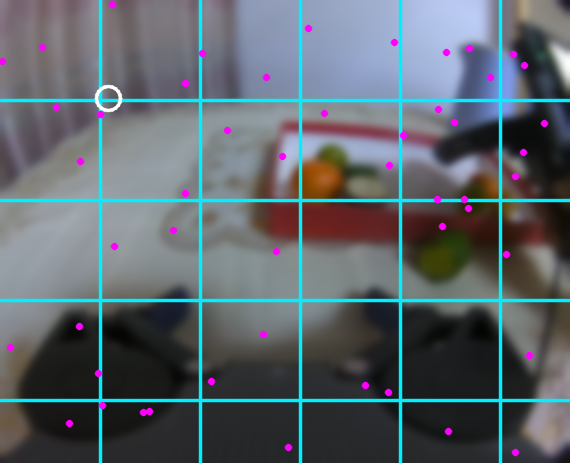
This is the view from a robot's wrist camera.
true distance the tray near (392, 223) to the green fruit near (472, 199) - 111 mm
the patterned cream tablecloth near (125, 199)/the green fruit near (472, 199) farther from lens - the patterned cream tablecloth
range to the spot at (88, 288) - 147 mm
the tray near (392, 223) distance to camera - 172 mm
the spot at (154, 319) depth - 96 mm
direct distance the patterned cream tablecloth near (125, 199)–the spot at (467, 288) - 308 mm
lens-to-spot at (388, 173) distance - 274 mm
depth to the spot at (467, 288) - 150 mm
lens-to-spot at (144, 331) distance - 73 mm
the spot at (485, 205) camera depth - 199 mm
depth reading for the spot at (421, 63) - 810 mm
